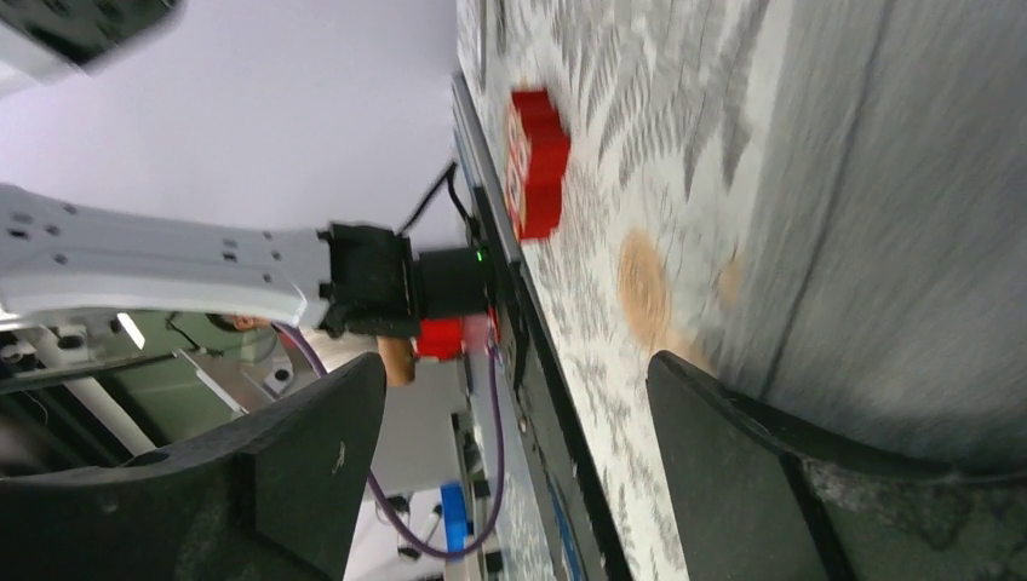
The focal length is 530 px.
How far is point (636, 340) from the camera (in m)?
0.19
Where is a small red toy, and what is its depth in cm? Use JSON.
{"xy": [537, 138], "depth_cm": 23.7}
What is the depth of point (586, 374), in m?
0.25
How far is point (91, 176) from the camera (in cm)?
61.4
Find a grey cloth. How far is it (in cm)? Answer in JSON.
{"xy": [875, 339], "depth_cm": 8.9}
